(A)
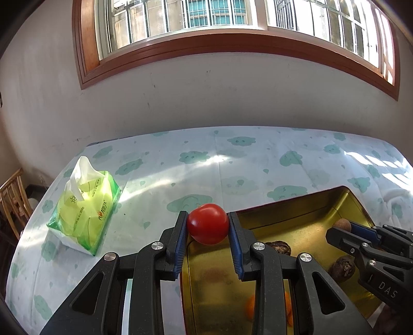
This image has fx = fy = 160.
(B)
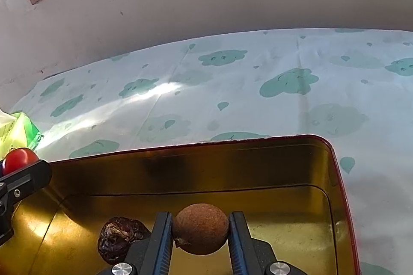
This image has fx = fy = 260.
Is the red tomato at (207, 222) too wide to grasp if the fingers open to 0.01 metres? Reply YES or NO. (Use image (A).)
YES
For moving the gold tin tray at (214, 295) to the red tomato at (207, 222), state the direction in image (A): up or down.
up
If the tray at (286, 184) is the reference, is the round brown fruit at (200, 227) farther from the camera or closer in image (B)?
closer
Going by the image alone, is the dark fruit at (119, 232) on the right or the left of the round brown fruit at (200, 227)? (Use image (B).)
left
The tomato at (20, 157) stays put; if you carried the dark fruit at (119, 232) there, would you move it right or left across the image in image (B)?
left
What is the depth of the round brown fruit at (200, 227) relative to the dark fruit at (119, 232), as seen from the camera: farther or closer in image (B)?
closer
